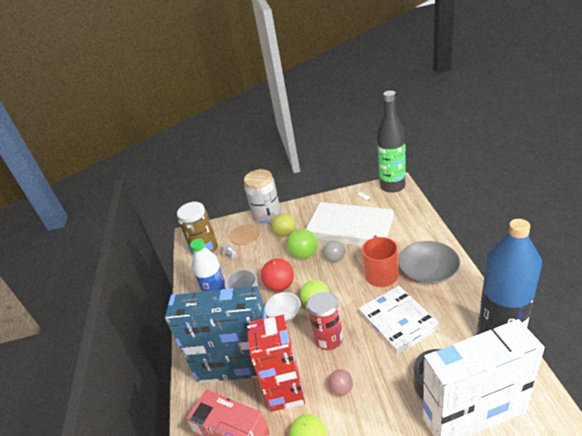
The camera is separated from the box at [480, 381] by 73 centimetres.
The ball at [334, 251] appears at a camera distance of 119 centimetres.
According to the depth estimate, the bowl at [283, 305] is 113 centimetres from the camera.
